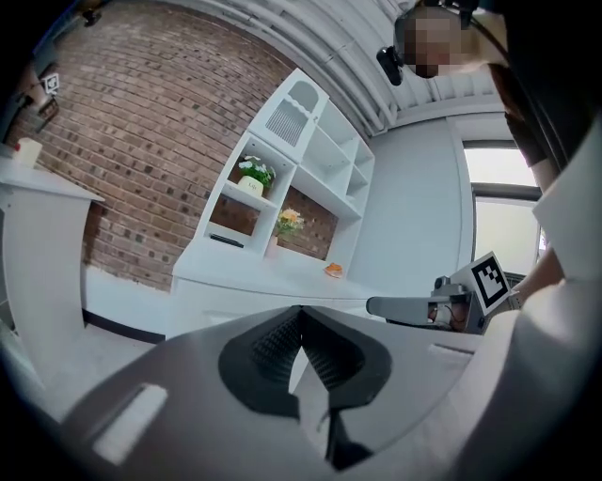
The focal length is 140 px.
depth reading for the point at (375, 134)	148.9 cm
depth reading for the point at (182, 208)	64.6 cm
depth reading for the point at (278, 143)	60.1 cm
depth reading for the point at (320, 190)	90.6 cm
